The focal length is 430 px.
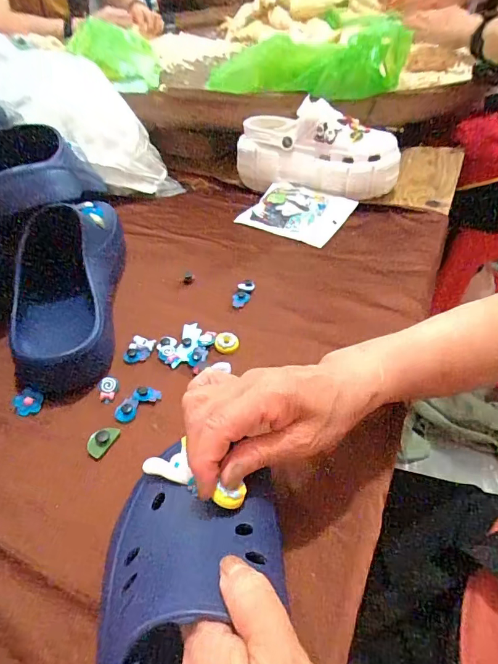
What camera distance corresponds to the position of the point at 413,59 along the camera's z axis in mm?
916

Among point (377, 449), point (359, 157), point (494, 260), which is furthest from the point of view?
point (494, 260)

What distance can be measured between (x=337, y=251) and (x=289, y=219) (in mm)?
92

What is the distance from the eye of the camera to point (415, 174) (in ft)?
2.392

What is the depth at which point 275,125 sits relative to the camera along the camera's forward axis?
2.323ft

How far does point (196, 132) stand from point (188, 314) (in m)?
0.423

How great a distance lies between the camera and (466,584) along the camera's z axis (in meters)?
0.316

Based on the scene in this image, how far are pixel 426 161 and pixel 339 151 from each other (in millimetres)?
213

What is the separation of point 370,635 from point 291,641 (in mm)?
241

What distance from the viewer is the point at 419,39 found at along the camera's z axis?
0.868 metres

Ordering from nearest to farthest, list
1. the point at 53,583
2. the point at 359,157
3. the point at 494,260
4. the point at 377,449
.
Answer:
the point at 53,583 < the point at 377,449 < the point at 359,157 < the point at 494,260

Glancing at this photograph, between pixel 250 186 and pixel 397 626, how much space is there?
631 mm

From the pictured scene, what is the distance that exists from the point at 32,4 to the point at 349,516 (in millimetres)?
1570

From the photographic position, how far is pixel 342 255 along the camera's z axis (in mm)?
565

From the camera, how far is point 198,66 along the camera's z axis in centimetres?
120.6

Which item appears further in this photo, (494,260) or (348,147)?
(494,260)

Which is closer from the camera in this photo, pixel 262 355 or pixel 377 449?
pixel 377 449

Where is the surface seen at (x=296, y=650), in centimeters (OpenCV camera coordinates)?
(1.9, 12.6, 16.5)

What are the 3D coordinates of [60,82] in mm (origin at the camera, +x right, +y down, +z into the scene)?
(-269, -355, 631)

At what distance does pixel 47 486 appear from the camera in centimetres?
33.6

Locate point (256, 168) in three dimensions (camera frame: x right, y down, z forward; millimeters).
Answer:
(11, -260, 709)

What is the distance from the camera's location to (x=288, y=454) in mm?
256

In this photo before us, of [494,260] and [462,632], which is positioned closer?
[462,632]
